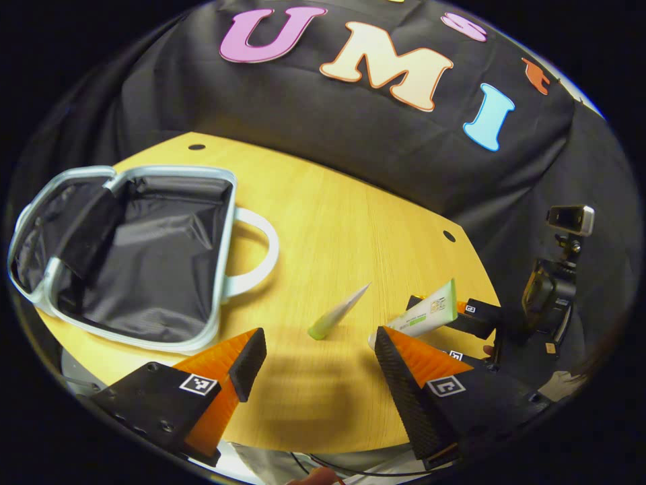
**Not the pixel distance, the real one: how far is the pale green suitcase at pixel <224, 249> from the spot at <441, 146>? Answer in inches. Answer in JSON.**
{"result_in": 25.6}

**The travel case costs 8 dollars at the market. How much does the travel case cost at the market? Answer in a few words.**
8 dollars

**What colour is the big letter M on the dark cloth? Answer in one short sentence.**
The letter M is cream with a darker edge.

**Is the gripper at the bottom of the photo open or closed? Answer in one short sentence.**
The gripper is open.

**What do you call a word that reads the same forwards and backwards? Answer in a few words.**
A palindrome

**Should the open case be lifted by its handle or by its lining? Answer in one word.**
Handle

